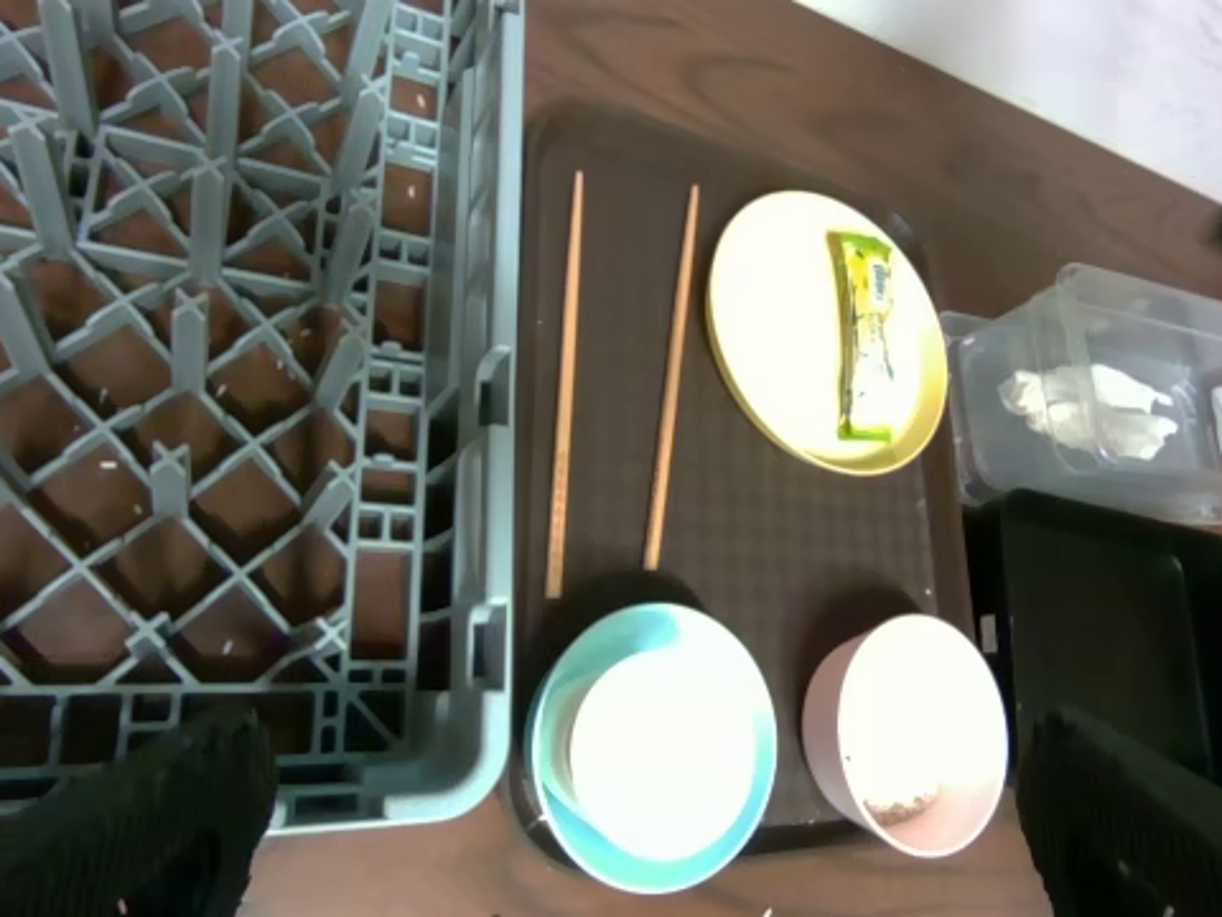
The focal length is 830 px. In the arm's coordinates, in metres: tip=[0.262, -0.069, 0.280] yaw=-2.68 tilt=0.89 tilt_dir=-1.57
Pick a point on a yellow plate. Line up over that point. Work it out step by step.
Yellow plate: at (772, 284)
Spot straight below the gripper: (300, 733)
Error right in the image ≈ 0.238 m
Error up in the image ≈ 0.261 m
Image right, in the arm's axes = (cos(yaw), sin(yaw)) = (cos(-2.68), sin(-2.68)) = (-0.895, -0.445)
Image up, in the arm's axes = (-sin(yaw), cos(yaw)) = (0.445, -0.895)
Move = error right × image right + error up × image up = 0.238 × (-0.895, -0.445) + 0.261 × (0.445, -0.895) = (-0.097, -0.340) m
New position = tip + move = (0.262, -0.069) + (-0.097, -0.340) = (0.165, -0.409) m
Distance to move = √((-0.097)² + (-0.340)²) = 0.354 m
Lined up to begin with (within 0.02 m)? 0.354 ≥ 0.02, so no
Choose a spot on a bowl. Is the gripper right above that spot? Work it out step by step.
Bowl: at (902, 727)
Spot straight below the gripper: (300, 733)
Error right in the image ≈ 0.313 m
Error up in the image ≈ 0.004 m
Image right, in the arm's axes = (cos(yaw), sin(yaw)) = (cos(-2.68), sin(-2.68)) = (-0.895, -0.445)
Image up, in the arm's axes = (-sin(yaw), cos(yaw)) = (0.445, -0.895)
Move = error right × image right + error up × image up = 0.313 × (-0.895, -0.445) + 0.004 × (0.445, -0.895) = (-0.278, -0.143) m
New position = tip + move = (0.262, -0.069) + (-0.278, -0.143) = (-0.016, -0.212) m
Distance to move = √((-0.278)² + (-0.143)²) = 0.313 m
Lined up (within 0.02 m)? 0.313 ≥ 0.02, so no
